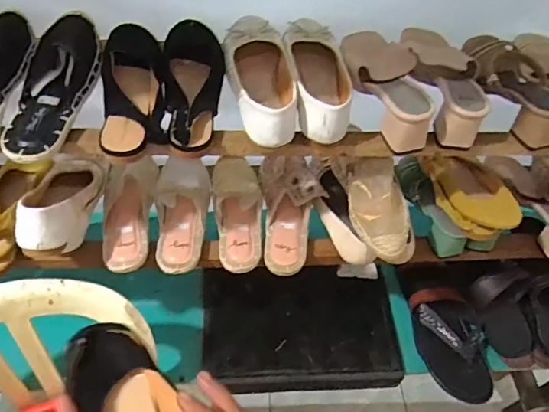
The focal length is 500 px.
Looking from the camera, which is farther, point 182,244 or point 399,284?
point 399,284

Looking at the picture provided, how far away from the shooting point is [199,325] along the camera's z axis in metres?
0.919

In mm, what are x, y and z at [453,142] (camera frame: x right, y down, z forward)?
(232, -82, 644)

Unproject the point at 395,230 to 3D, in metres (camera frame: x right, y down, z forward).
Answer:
(0.170, 0.035, 0.696)

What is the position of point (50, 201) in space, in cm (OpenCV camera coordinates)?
(-31.8, -0.6, 70.3)

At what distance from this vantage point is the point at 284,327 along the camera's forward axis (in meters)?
0.929

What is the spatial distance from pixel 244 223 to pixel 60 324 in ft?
1.004

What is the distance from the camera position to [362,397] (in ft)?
4.692

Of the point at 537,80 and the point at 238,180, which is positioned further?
the point at 238,180

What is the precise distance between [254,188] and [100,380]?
412mm

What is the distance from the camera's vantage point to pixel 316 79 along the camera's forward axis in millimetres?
682

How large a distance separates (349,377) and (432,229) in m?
0.299

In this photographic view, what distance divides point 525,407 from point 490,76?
1026mm

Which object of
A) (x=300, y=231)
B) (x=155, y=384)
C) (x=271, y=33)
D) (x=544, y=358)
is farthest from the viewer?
(x=544, y=358)

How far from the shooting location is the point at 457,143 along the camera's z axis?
641 mm

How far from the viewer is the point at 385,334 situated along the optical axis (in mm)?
922

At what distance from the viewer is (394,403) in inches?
56.12

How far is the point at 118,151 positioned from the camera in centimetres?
58.5

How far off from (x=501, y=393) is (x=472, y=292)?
0.742 meters

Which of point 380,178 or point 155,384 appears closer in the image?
point 155,384

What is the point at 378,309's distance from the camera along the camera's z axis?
0.942 meters

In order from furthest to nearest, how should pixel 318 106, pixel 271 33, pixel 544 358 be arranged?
pixel 544 358
pixel 271 33
pixel 318 106

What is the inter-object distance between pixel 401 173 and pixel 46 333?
625mm
